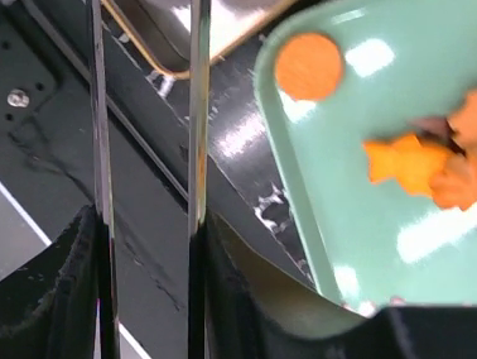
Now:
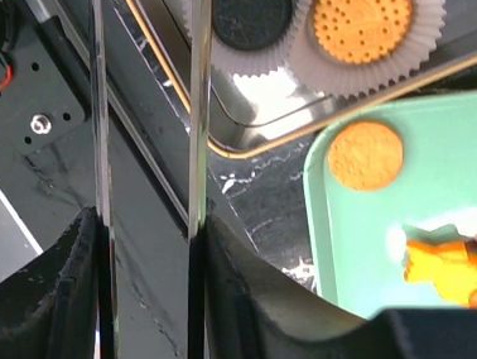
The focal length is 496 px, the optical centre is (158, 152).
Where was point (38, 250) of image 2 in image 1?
[34, 227]
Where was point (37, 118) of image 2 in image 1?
[13, 92]
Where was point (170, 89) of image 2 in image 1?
[129, 43]
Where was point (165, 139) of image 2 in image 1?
[133, 95]
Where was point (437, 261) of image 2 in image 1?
[393, 154]
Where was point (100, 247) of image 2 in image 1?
on the gripper
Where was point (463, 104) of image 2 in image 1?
[384, 0]
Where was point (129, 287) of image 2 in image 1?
[122, 247]
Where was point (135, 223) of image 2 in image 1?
[117, 180]
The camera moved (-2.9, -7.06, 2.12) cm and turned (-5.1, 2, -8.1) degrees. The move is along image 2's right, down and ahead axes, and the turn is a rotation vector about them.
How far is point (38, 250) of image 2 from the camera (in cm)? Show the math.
In image 1: (34, 227)
Lens distortion: small
With the camera's turn undone = (34, 227) rotated by (5.1, -2, 8.1) degrees = (10, 164)
Shift in y = 164 − 250 = -86 px
Pixels from centre = 164 − 152 = 12 px
Depth = (focal length × move down − pixels from centre × move ahead) / shift = (496 × (-7.06) − 12 × 2.12) / (-86) = (-3501.76 − 25.44) / (-86) = -3527.2 / (-86) = 41.0 cm
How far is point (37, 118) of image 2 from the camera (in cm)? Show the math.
In image 1: (13, 92)
Lens distortion: small
With the camera's turn undone = (13, 92) rotated by (5.1, -2, 8.1) degrees = (5, 24)
Shift in y = 24 − 118 = -94 px
Pixels from centre = 24 − 152 = -128 px
Depth = (focal length × move down − pixels from centre × move ahead) / shift = (496 × (-7.06) − (-128) × 2.12) / (-94) = (-3501.76 − (-271.36)) / (-94) = -3230.4 / (-94) = 34.4 cm
